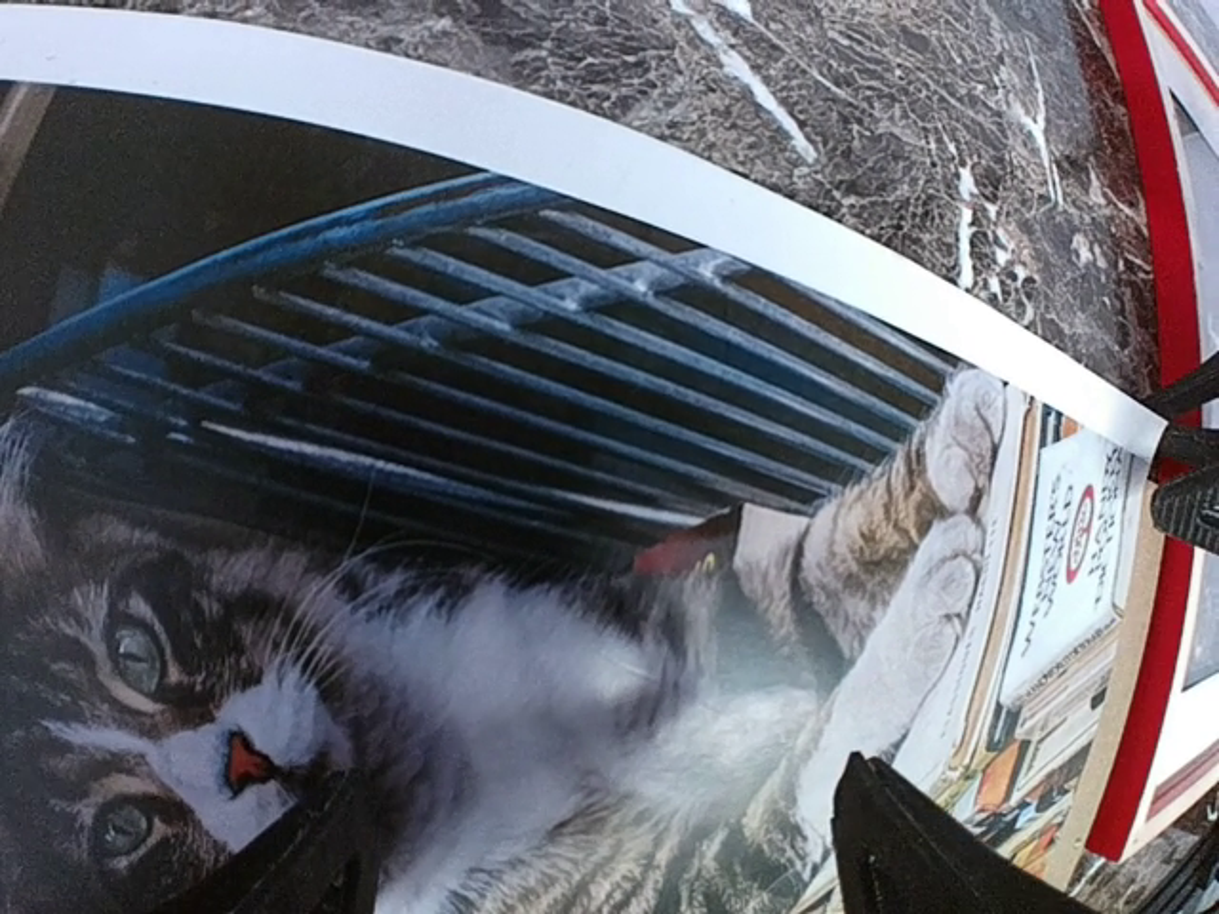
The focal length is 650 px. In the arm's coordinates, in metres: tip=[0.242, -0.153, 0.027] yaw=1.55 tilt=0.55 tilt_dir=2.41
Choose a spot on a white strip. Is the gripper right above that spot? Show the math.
White strip: pixel (442, 113)
Spot straight below the gripper: (574, 764)
Gap right in the image ≈ -0.021 m
Gap up in the image ≈ 0.112 m
Image right, in the arm's axes = (cos(yaw), sin(yaw)) = (cos(1.55), sin(1.55)) = (0.021, 1.000)
Image up, in the arm's axes = (-sin(yaw), cos(yaw)) = (-1.000, 0.021)
Move = gap right * image right + gap up * image up = -0.021 * (0.021, 1.000) + 0.112 * (-1.000, 0.021) = (-0.112, -0.019) m
New position = tip + move = (0.242, -0.153) + (-0.112, -0.019) = (0.130, -0.172) m
Length of the move = sqrt((-0.112)^2 + (-0.019)^2) = 0.114 m
Lined up (within 0.02 m)? 0.114 >= 0.02, so no
